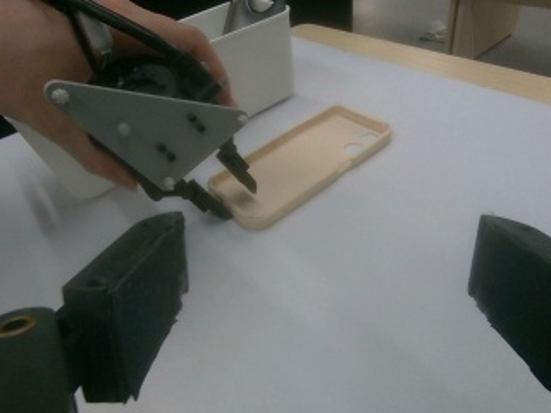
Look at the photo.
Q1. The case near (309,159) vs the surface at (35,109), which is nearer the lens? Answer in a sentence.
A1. From the camera's viewpoint, the closer of the case near (309,159) and the surface at (35,109) is the surface at (35,109).

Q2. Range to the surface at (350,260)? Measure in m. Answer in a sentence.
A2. Relative to the camera, the surface at (350,260) sits at a depth of 0.257 metres.

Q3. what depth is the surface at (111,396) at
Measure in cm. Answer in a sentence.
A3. The surface at (111,396) appears at a camera distance of 7.0 centimetres.

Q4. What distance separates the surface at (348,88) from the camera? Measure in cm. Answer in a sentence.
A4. The depth of the surface at (348,88) is 43.1 centimetres.

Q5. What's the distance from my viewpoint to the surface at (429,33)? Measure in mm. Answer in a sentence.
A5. In this image, the depth of the surface at (429,33) is roughly 2130 millimetres.

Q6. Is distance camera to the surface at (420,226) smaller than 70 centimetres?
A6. Yep

